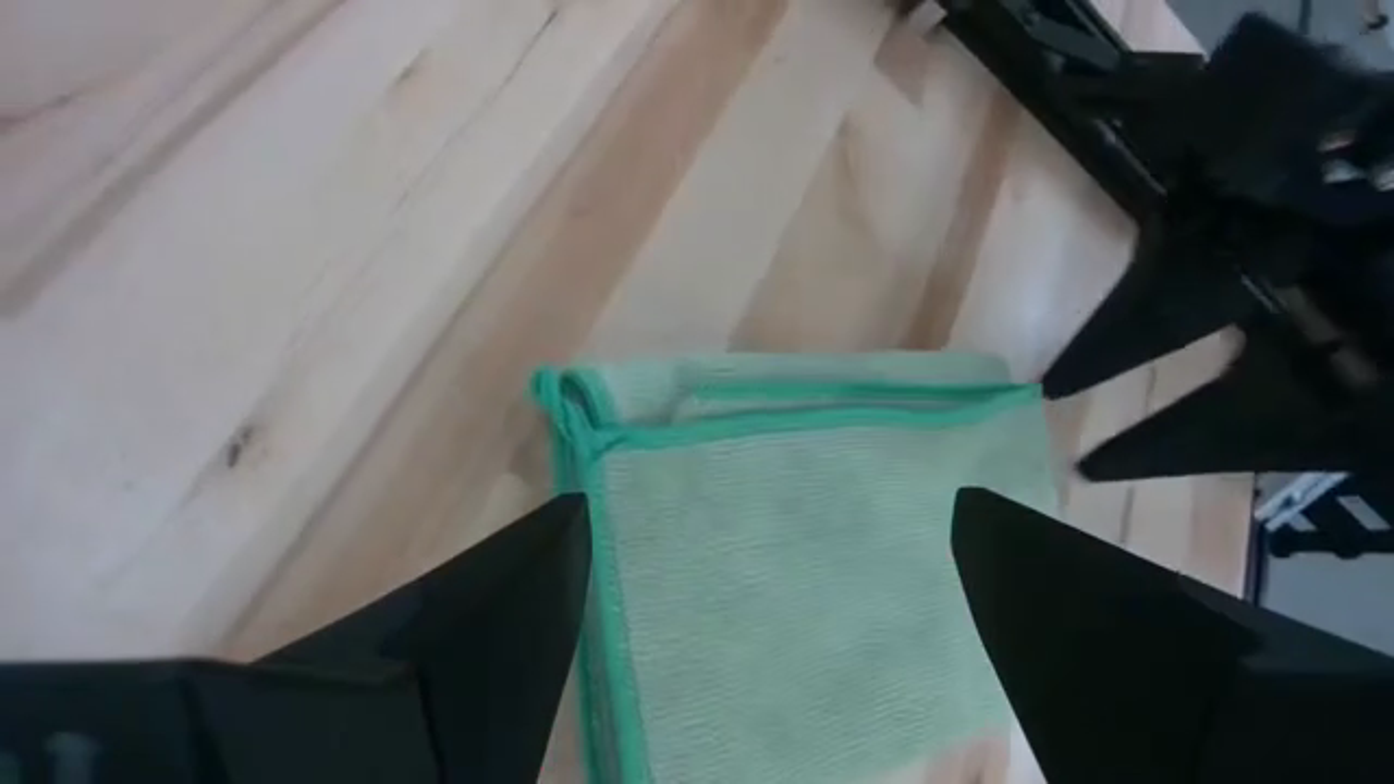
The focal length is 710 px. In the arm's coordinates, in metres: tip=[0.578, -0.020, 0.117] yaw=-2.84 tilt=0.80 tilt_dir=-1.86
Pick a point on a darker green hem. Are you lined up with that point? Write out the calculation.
Darker green hem: at (587, 471)
Going straight down, the gripper lands at: (549, 563)
Gap right in the image ≈ 0.008 m
Gap up in the image ≈ 0.027 m
Image right, in the arm's axes = (cos(yaw), sin(yaw)) = (cos(-2.84), sin(-2.84)) = (-0.955, -0.297)
Image up, in the arm's axes = (-sin(yaw), cos(yaw)) = (0.297, -0.955)
Move = gap right · image right + gap up · image up = 0.008 · (-0.955, -0.297) + 0.027 · (0.297, -0.955) = (0.000, -0.028) m
Target = tip + move = (0.578, -0.020) + (0.000, -0.028) = (0.578, -0.048) m
Distance to move = √(0.000² + (-0.028)²) = 0.028 m
Lined up (within 0.02 m)? 0.028 ≥ 0.02, so no
